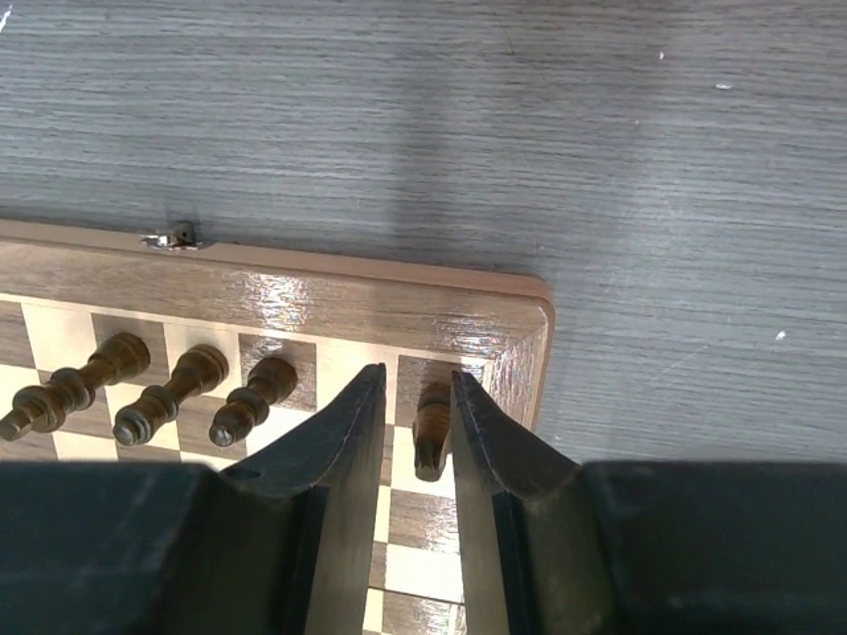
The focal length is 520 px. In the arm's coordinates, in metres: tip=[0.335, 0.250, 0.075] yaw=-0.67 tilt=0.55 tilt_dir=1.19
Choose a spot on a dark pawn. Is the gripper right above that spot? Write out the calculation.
Dark pawn: at (271, 380)
Going straight down, the gripper lands at: (434, 335)
Error right in the picture ≈ -0.057 m
Error up in the picture ≈ -0.017 m
Picture right, in the arm's axes = (cos(yaw), sin(yaw)) = (cos(-0.67), sin(-0.67)) = (0.784, -0.621)
Picture up, in the arm's axes = (-sin(yaw), cos(yaw)) = (0.621, 0.784)
Move = error right · picture right + error up · picture up = -0.057 · (0.784, -0.621) + (-0.017) · (0.621, 0.784) = (-0.055, 0.022) m
Goal = tip + move = (0.335, 0.250) + (-0.055, 0.022) = (0.280, 0.272) m
Length of the move = √((-0.055)² + 0.022²) = 0.059 m
Lined up (within 0.02 m)? 0.059 ≥ 0.02, so no
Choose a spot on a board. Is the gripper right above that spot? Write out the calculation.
Board: at (334, 314)
Going straight down, the gripper lands at: (434, 335)
Error right in the picture ≈ -0.036 m
Error up in the picture ≈ 0.006 m
Picture right, in the arm's axes = (cos(yaw), sin(yaw)) = (cos(-0.67), sin(-0.67)) = (0.784, -0.621)
Picture up, in the arm's axes = (-sin(yaw), cos(yaw)) = (0.621, 0.784)
Move = error right · picture right + error up · picture up = -0.036 · (0.784, -0.621) + 0.006 · (0.621, 0.784) = (-0.024, 0.027) m
Goal = tip + move = (0.335, 0.250) + (-0.024, 0.027) = (0.311, 0.277) m
Length of the move = √((-0.024)² + 0.027²) = 0.036 m
Lined up (within 0.02 m)? 0.036 ≥ 0.02, so no
